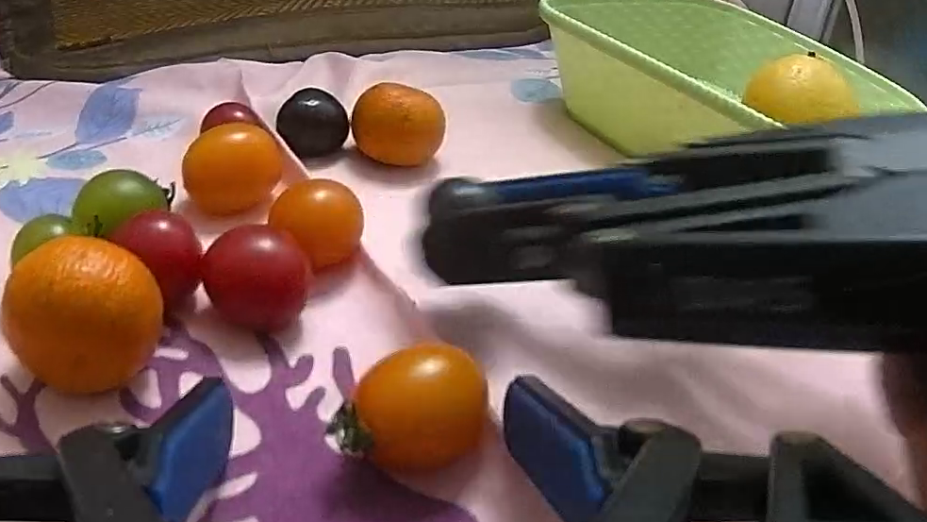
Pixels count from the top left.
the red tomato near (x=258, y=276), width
29 mm.
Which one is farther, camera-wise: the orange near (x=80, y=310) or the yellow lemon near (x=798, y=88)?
The yellow lemon.
